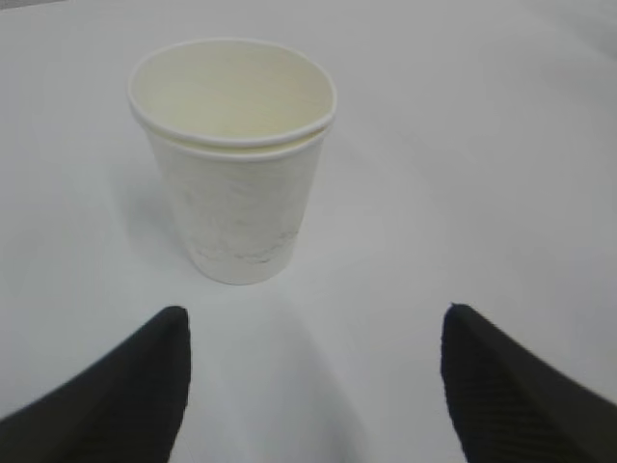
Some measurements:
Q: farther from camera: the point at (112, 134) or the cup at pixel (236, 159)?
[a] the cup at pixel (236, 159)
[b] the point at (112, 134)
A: b
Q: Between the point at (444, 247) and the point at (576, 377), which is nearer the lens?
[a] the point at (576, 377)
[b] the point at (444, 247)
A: a
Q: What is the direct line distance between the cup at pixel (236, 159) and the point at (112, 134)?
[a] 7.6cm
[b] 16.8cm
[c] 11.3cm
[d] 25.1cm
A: b
